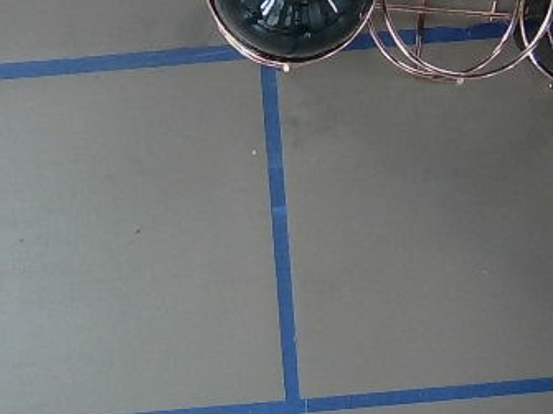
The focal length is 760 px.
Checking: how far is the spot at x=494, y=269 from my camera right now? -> ~19.9 inches.
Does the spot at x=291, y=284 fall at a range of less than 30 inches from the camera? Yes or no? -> Yes.
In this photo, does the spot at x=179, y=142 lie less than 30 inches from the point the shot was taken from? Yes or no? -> Yes.
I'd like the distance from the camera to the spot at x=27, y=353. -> ~20.1 inches.
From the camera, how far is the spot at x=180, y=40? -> ~18.8 inches.
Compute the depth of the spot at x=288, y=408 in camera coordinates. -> ~20.5 inches.
